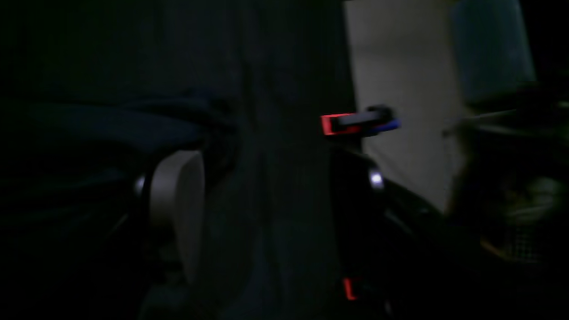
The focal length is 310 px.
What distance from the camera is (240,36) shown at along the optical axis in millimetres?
430

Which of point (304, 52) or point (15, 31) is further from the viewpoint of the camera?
point (304, 52)

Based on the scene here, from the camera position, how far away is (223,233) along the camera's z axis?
380mm

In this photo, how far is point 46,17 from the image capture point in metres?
0.336

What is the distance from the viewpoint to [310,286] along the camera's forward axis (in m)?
0.414

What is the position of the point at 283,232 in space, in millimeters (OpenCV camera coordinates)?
(-1, 97, 412)

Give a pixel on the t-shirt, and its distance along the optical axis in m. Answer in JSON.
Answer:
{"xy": [127, 125], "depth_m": 0.354}

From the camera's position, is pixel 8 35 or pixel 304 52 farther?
pixel 304 52

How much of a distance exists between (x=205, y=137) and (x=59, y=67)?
0.178 metres

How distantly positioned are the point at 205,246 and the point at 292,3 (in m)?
0.366

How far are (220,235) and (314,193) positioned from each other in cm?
14.3

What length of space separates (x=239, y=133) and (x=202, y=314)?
9.01 inches

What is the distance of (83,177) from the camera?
312 mm

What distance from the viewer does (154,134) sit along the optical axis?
0.365 m

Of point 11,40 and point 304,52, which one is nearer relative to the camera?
point 11,40

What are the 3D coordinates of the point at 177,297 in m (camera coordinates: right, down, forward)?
(-0.125, 0.160, 0.346)

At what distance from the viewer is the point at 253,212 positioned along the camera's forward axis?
1.310 ft

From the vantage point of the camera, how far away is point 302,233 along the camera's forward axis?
422mm
